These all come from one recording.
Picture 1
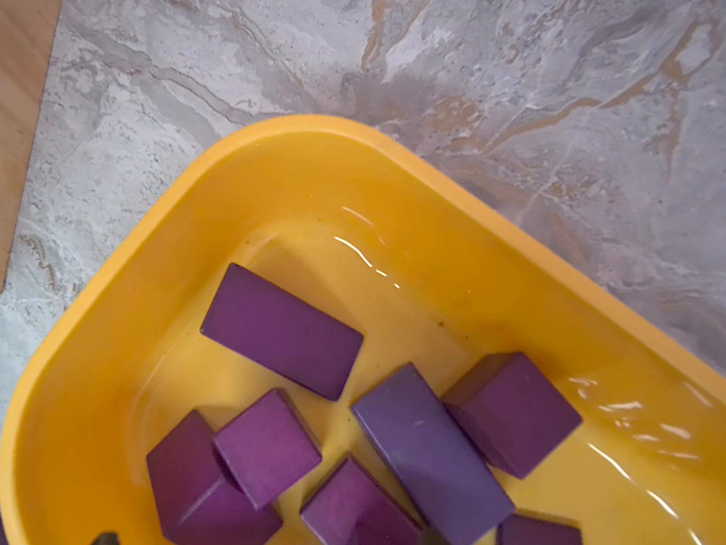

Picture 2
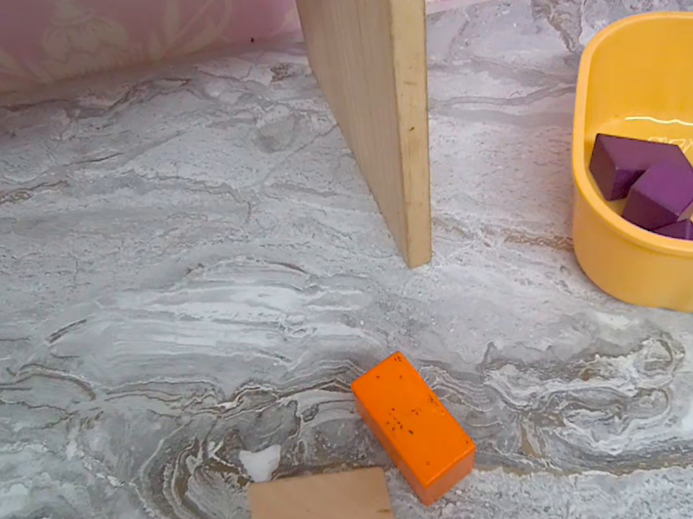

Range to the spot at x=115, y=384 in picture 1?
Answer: 16.1 cm.
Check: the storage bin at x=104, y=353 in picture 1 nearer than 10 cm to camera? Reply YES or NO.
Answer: NO.
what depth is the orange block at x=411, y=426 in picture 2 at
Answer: 25.9 cm.
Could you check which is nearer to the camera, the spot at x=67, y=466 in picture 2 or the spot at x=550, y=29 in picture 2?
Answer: The spot at x=67, y=466 in picture 2 is the nearer one.
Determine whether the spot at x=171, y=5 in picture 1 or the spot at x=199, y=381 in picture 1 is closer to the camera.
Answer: Should be the spot at x=199, y=381 in picture 1.
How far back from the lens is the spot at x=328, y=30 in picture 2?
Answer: 35.4 cm from the camera.
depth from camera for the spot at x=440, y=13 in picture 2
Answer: Around 48.2 cm.
